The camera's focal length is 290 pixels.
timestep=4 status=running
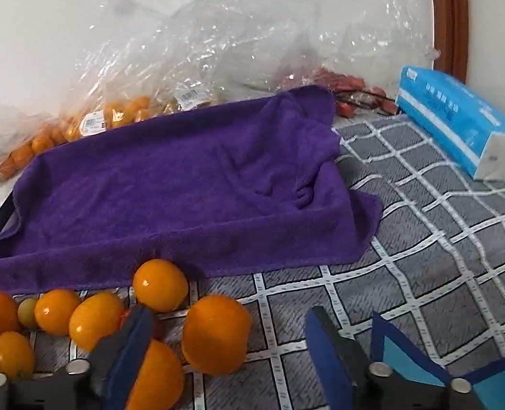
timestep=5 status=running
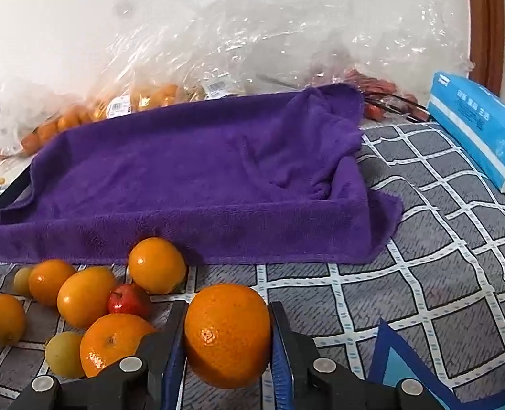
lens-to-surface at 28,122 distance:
36.2 centimeters
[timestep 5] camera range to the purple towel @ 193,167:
26.4 centimeters
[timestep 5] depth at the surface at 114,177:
27.2 centimeters
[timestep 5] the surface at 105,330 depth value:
11.1 centimeters
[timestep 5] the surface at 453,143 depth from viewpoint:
24.2 centimeters
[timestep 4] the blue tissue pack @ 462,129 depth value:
22.5 centimeters
